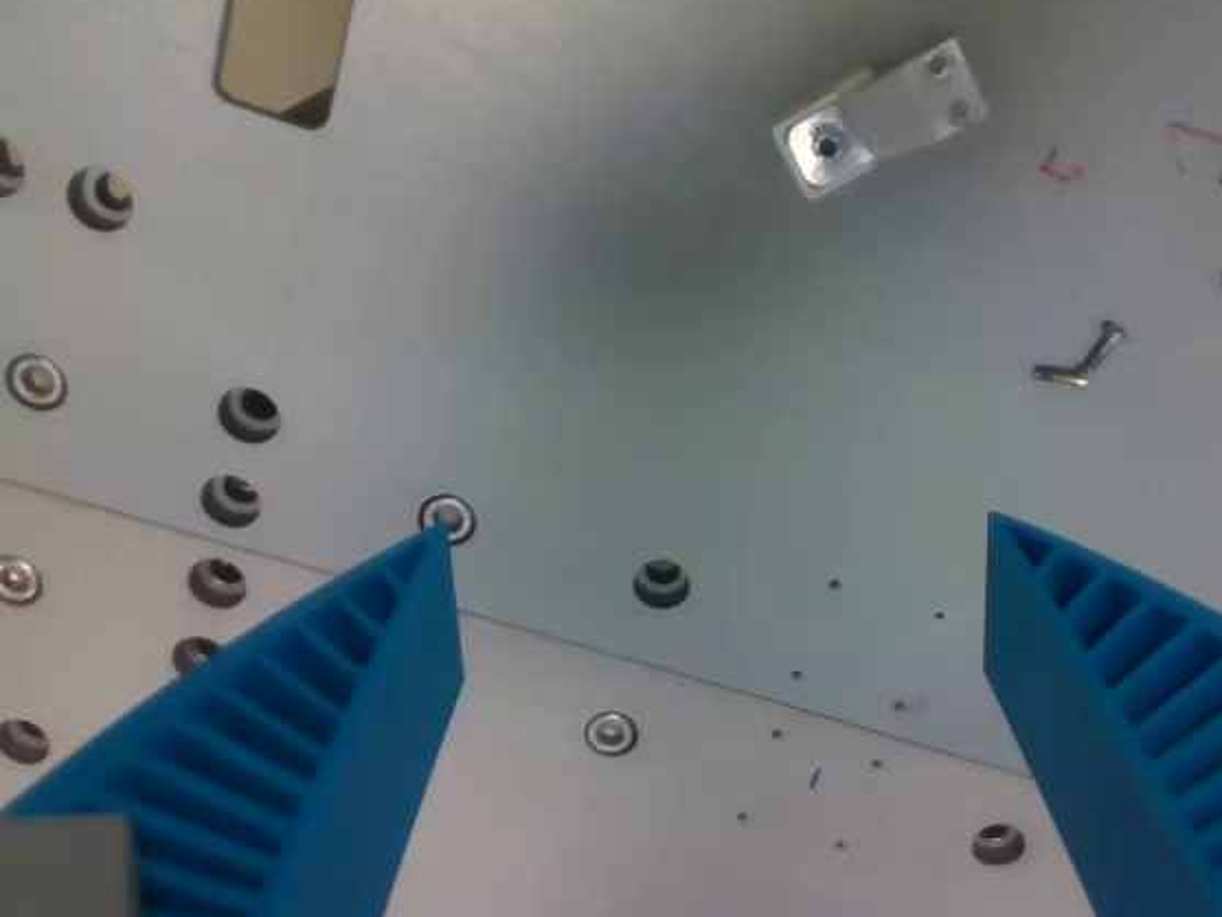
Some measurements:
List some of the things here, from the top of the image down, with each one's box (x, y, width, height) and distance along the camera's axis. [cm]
- silver metal bracket: [772, 39, 215, 161], 33.7 cm
- small metal screw: [0, 138, 26, 59], 36.7 cm
- small metal screw: [7, 353, 59, 59], 39.2 cm
- small metal screw: [1033, 364, 55, 24], 38.9 cm
- small metal screw: [419, 494, 57, 52], 40.9 cm
- small metal screw: [0, 555, 42, 50], 42.1 cm
- small metal screw: [584, 711, 54, 46], 44.2 cm

